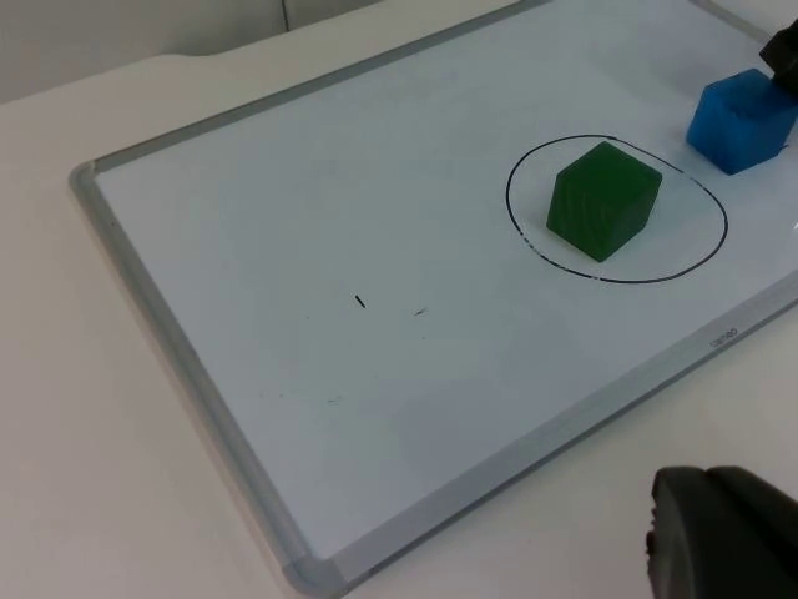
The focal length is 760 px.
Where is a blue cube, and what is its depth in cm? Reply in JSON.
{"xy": [741, 121], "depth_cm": 54.5}
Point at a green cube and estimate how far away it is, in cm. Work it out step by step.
Pixel: (602, 200)
Opposite edges: (574, 246), (627, 154)
Apparent span = √((627 - 574)² + (246 - 154)²) = 106 px
Real span ≈ 6.8 cm
Depth = focal length · real span / apparent span = 760 · 6.8 / 106 = 48.8 cm
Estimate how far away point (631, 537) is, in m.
0.395
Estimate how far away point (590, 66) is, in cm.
66.4
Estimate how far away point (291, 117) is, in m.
0.626
